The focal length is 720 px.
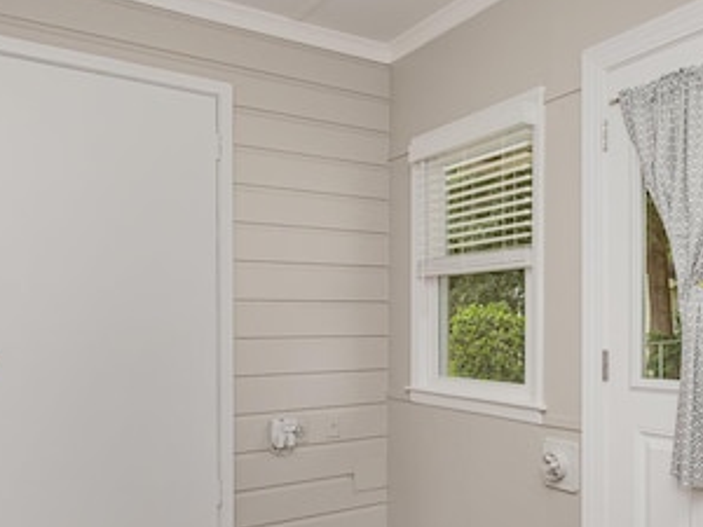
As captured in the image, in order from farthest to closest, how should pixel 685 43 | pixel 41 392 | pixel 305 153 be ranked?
pixel 305 153 → pixel 41 392 → pixel 685 43

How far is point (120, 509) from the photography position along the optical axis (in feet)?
10.3

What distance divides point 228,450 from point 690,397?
212 centimetres

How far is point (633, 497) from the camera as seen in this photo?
2.26 meters

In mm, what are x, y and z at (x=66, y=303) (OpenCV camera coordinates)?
(-1127, 174, 3103)

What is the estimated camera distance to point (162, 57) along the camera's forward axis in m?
3.40

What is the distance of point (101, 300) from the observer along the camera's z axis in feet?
10.4

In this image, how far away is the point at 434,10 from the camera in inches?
135

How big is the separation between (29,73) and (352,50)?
4.88ft

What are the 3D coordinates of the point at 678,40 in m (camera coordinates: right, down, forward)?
(1.04, -0.71, 2.23)

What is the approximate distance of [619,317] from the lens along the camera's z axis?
2.39 metres

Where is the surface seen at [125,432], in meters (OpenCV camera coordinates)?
(-0.94, 0.73, 3.17)

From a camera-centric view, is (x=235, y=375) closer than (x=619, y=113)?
No

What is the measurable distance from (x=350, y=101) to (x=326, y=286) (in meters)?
0.97

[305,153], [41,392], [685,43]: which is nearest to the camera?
[685,43]

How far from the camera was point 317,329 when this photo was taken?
3642mm

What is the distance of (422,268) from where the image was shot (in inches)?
140

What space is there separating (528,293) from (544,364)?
0.31 m

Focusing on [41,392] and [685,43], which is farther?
[41,392]

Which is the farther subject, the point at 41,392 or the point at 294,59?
the point at 294,59

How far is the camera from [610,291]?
2430 millimetres

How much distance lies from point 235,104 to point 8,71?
2.97 ft

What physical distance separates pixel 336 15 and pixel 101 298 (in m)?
1.68
